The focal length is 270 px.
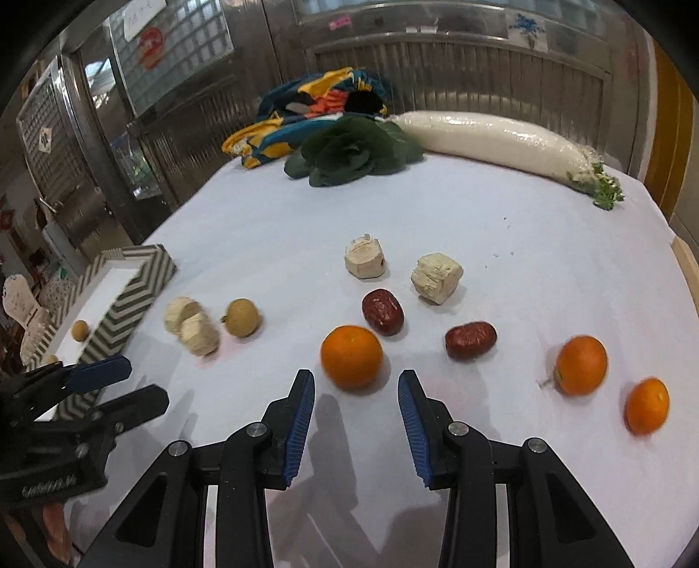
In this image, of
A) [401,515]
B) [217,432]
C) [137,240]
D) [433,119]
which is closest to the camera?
[401,515]

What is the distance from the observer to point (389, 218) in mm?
231

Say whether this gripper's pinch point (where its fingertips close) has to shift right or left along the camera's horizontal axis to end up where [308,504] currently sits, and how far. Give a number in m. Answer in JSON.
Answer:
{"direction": "left", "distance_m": 0.022}

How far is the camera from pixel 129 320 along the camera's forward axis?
19.7 cm

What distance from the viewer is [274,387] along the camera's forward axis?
0.147 metres

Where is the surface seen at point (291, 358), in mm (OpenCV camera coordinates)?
(-36, 29, 157)

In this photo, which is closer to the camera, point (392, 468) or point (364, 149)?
point (392, 468)

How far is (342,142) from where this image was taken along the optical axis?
0.286 metres

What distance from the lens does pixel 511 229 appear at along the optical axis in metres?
0.198

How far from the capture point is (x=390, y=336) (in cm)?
15.5

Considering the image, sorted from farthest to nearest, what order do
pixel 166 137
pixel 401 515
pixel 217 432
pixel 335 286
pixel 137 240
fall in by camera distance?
1. pixel 137 240
2. pixel 166 137
3. pixel 335 286
4. pixel 217 432
5. pixel 401 515

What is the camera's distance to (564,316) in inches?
5.44

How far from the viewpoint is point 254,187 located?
348 mm

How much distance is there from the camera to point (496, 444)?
2.81 inches

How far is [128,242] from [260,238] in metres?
1.949

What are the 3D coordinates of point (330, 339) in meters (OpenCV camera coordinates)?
(-0.010, 0.014, 0.133)

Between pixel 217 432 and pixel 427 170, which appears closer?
pixel 217 432

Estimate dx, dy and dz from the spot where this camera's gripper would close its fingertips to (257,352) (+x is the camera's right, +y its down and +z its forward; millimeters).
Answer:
(-61, -9, 35)

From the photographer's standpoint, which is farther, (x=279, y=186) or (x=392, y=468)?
(x=279, y=186)

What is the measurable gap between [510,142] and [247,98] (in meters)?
0.645

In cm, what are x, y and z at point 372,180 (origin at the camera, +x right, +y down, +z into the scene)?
(2.4, -15.0, 28.6)

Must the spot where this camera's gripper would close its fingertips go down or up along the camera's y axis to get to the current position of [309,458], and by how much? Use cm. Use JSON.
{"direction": "down", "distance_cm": 3.7}

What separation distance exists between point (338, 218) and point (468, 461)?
0.229 metres

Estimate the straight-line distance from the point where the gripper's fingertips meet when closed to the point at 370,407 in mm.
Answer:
16

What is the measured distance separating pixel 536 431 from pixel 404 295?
11.6cm

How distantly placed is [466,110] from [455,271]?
0.481 metres

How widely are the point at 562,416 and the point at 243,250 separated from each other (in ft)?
0.924
